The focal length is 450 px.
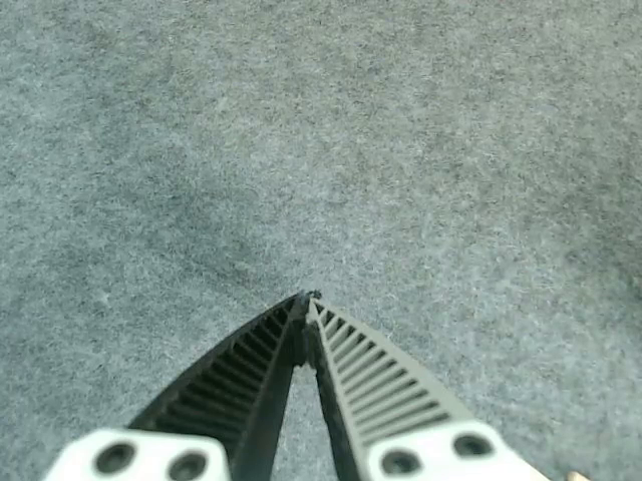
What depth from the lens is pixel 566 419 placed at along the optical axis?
0.613 feet

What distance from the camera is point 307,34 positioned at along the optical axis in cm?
25.0

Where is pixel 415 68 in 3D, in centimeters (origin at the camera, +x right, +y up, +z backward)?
(5.2, 9.3, -24.7)

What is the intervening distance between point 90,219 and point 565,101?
24.8 cm

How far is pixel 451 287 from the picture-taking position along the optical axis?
0.20m

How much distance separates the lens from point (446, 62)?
250mm

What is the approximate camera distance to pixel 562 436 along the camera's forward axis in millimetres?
184

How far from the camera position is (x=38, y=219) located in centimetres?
20.2

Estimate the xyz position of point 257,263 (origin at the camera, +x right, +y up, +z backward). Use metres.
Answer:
(-0.028, -0.011, -0.202)

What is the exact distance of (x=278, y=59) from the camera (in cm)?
24.3

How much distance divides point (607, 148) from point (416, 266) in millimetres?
125

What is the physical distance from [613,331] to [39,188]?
0.27 metres

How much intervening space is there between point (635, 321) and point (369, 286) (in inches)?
4.76

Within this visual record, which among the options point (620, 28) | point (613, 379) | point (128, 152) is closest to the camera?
point (613, 379)

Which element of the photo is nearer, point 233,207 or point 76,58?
point 233,207

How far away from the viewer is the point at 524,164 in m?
0.23

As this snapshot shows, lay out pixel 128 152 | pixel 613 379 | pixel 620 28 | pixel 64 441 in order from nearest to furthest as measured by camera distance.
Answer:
pixel 64 441 < pixel 613 379 < pixel 128 152 < pixel 620 28

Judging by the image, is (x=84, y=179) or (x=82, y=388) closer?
(x=82, y=388)

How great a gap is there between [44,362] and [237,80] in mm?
158

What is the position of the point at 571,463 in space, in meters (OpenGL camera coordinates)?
(0.100, -0.090, -0.181)

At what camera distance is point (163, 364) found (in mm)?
184

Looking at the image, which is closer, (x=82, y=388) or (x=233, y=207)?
(x=82, y=388)

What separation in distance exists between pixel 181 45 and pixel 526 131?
18.7cm
